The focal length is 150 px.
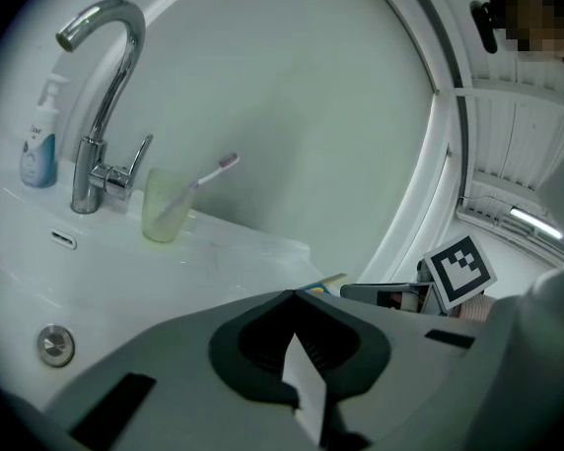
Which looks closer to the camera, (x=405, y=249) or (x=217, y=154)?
(x=217, y=154)

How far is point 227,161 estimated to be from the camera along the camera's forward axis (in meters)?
0.22

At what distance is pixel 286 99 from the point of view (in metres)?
0.36

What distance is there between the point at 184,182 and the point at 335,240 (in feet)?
2.11

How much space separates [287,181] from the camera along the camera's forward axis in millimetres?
467

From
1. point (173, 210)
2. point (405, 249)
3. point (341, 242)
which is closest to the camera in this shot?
point (173, 210)

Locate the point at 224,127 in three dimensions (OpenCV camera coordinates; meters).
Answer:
(-0.154, -0.255, 0.334)

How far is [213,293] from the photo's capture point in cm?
20.2

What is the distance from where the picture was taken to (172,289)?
167 mm

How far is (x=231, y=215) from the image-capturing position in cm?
43.2

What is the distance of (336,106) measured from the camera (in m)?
0.43

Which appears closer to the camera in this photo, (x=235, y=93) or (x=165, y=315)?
(x=165, y=315)

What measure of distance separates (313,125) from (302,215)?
315 mm

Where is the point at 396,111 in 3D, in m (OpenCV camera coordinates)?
(0.617, -0.619, 0.550)

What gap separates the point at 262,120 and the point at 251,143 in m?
0.07

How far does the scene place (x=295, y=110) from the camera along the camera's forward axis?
15.14 inches

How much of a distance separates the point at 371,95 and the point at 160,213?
2.756 ft

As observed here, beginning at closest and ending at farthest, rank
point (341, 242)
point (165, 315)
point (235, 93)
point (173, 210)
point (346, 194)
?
1. point (165, 315)
2. point (173, 210)
3. point (235, 93)
4. point (346, 194)
5. point (341, 242)

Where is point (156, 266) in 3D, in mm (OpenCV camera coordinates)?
(-177, 58, 173)

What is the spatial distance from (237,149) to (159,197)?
261 millimetres

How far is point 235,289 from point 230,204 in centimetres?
26.2

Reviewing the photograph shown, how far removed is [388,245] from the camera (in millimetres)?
898
